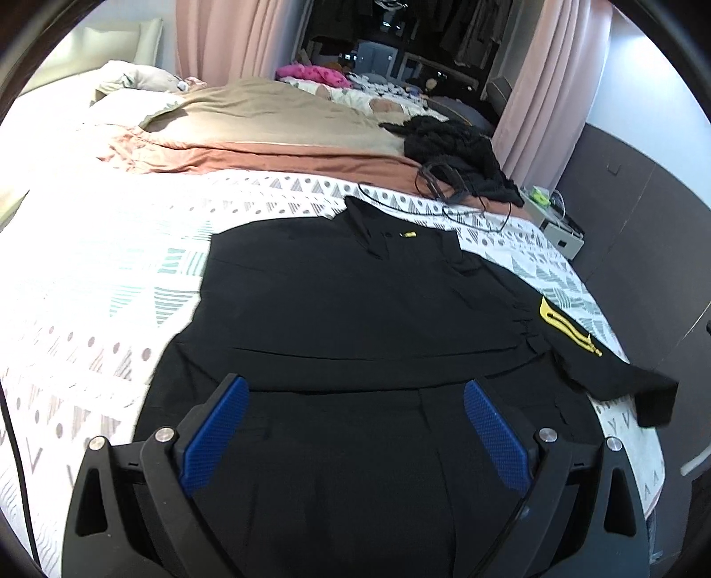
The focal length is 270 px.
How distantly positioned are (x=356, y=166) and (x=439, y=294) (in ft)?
1.590

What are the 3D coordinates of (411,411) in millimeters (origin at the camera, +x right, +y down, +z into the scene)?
(60, 114, 267)

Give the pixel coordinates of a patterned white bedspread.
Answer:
[111,311]

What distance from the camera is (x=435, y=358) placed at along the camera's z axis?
12.56 inches

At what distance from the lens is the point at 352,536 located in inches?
6.30

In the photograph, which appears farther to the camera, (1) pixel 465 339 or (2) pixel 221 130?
(2) pixel 221 130

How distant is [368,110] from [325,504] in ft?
5.131

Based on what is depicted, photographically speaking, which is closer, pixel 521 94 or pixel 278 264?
pixel 278 264

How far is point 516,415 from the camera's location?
3.03 inches

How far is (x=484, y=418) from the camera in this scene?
3.48 inches

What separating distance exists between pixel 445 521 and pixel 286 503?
140 millimetres

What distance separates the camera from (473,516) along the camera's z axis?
179mm

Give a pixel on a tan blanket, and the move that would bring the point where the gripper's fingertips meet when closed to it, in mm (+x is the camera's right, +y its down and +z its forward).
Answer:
[276, 120], offset (-293, -716, 712)

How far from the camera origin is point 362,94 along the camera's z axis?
46.55 inches

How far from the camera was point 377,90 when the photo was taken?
4.583ft

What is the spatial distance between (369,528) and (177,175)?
2.498 ft

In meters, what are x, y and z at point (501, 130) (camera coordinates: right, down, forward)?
(0.857, -1.001, 1.203)

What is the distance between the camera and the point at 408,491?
0.199 meters

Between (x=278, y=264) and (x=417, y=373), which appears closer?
(x=417, y=373)

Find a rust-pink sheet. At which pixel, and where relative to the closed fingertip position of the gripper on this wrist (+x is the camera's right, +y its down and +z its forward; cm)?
(276,158), offset (-21.0, -42.0, 51.8)
